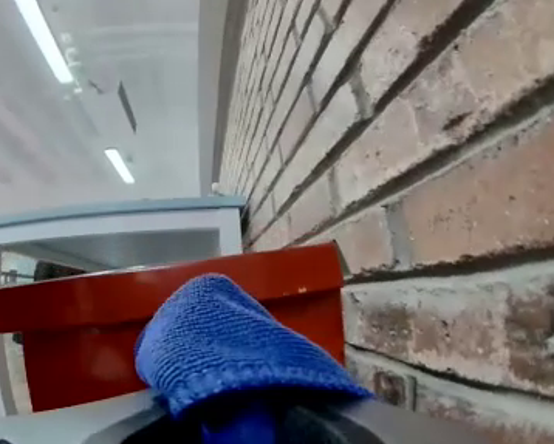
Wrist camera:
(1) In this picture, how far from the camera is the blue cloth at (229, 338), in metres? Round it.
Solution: 0.07
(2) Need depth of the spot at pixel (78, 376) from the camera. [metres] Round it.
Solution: 0.07
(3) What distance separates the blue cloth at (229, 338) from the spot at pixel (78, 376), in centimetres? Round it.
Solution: 9
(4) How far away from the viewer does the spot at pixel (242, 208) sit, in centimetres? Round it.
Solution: 61
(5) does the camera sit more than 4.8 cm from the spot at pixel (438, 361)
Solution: Yes.
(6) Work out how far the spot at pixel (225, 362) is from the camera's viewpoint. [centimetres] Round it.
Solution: 6
